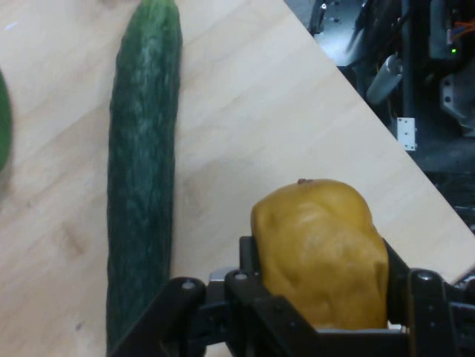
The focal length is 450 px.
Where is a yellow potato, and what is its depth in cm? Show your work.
Position in the image: (320, 253)
Opposite edges: (258, 254), (387, 254)
Size in pixels = 387 - 258 = 129 px
Actual size: about 4.4 cm
Distance from the camera = focal length * actual size / size in pixels = 450 * 4.4 / 129 = 15.3 cm
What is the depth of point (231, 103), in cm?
28.8
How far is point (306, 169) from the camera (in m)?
0.280
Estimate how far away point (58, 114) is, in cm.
29.1
